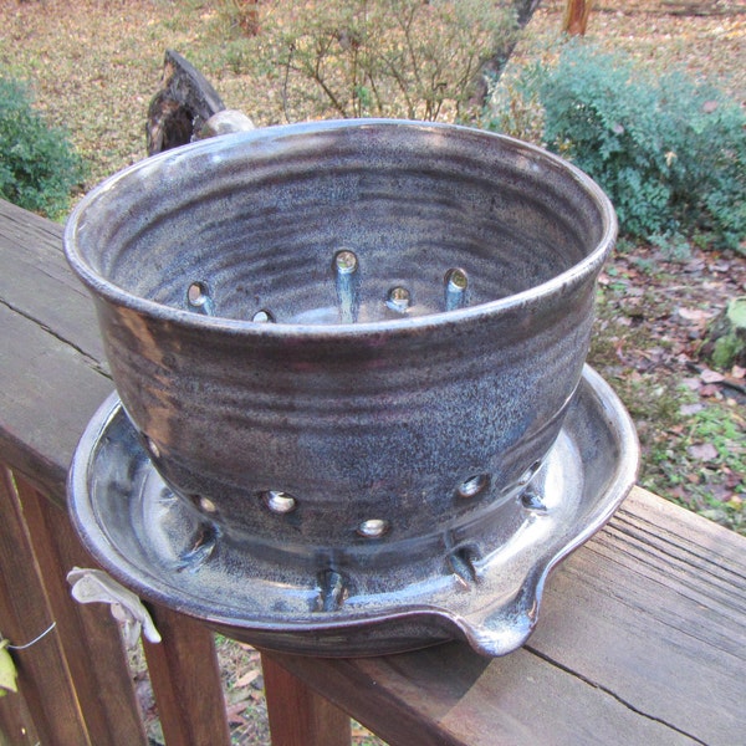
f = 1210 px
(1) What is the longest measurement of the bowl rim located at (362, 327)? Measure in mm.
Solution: around 172 millimetres
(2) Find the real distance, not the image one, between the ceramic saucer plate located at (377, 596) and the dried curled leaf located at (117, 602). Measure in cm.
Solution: around 12.9 centimetres
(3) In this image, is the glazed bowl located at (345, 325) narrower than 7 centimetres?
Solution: nope
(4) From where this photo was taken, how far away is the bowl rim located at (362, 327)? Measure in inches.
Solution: around 14.0 inches
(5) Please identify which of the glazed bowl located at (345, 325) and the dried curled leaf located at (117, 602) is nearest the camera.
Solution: the glazed bowl
